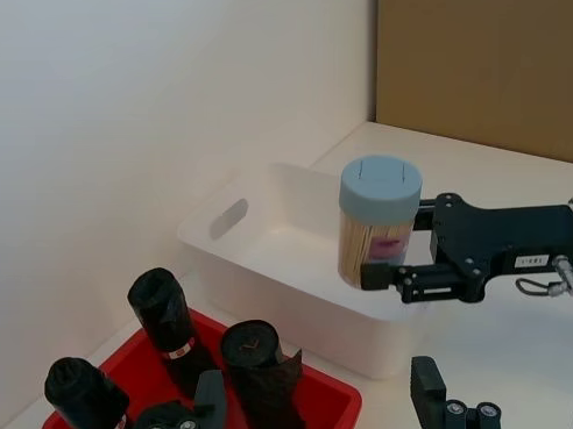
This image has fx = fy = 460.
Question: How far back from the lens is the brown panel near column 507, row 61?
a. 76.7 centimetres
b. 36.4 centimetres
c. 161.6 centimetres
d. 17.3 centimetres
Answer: a. 76.7 centimetres

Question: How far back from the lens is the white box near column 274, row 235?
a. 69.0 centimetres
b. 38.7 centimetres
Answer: a. 69.0 centimetres

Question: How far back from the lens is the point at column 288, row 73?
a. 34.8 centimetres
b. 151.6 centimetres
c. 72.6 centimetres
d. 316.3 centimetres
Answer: c. 72.6 centimetres

